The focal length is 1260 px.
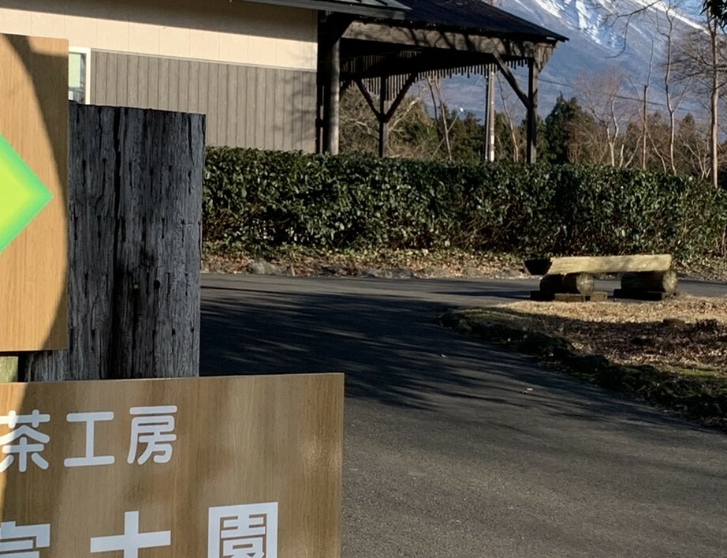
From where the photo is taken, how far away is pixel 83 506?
2314 mm

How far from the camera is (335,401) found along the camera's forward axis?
8.46 ft

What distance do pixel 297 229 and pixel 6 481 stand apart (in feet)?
63.3

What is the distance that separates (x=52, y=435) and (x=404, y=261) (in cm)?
2005

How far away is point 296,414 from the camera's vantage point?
2.53m

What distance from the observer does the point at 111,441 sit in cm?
234

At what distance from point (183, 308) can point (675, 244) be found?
25.4 m

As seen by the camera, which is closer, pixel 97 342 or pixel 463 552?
pixel 97 342

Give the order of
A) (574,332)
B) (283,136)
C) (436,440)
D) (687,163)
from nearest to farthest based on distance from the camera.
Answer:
(436,440)
(574,332)
(283,136)
(687,163)

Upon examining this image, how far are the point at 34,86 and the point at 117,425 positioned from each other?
0.65 metres

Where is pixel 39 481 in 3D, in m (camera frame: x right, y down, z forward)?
(-0.59, 0.37, 2.27)

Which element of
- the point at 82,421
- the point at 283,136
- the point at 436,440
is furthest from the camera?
the point at 283,136

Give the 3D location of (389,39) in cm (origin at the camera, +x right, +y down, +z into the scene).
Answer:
(49, -450, 2353)

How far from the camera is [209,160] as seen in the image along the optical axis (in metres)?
20.6

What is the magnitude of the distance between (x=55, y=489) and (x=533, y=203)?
22.7m

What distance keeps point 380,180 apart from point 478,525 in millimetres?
15708

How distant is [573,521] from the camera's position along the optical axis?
7.26m

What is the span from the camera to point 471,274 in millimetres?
22608

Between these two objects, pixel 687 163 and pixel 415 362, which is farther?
pixel 687 163

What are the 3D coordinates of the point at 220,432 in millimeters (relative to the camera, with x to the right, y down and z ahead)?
(-278, 299, 2442)

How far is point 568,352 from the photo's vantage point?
12.3 m

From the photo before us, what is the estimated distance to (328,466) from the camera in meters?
2.58
